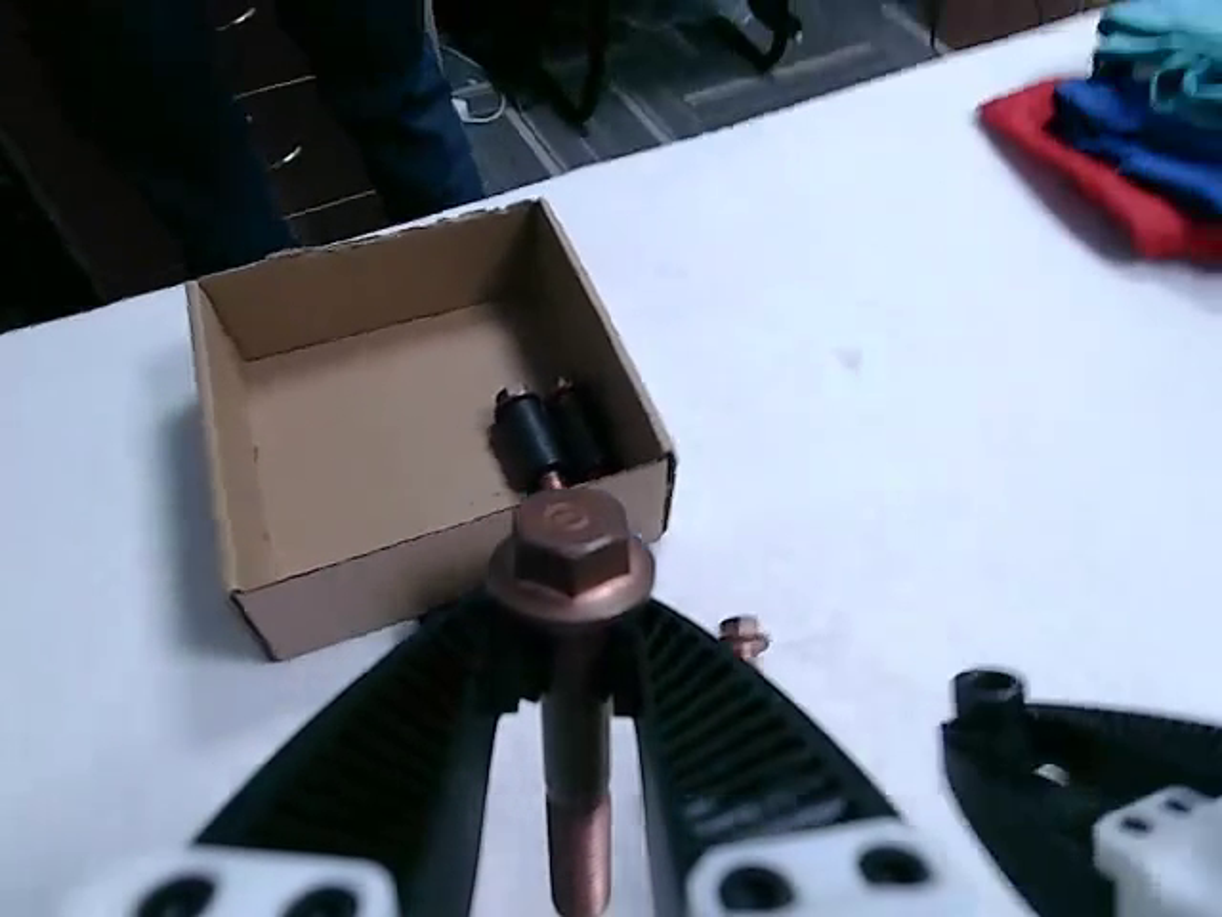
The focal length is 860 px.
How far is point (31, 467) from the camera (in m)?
0.38
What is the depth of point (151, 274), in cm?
134.1
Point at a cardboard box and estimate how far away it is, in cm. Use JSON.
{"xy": [354, 362], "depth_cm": 40.8}
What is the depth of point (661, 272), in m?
0.45
